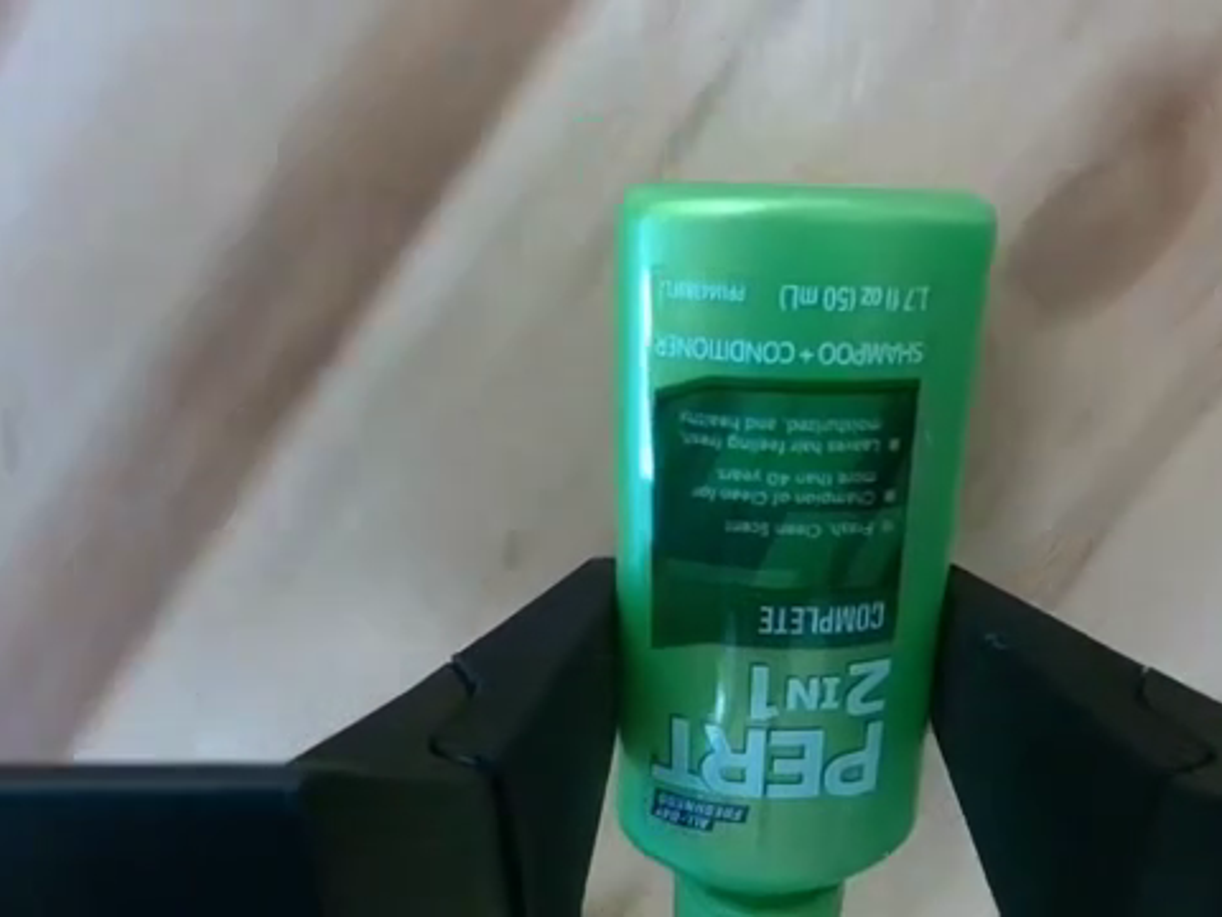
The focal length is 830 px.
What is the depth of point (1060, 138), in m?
0.100
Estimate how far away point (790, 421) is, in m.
0.080
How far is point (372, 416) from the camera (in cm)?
9.9
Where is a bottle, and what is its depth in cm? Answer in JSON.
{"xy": [800, 291], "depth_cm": 7.8}
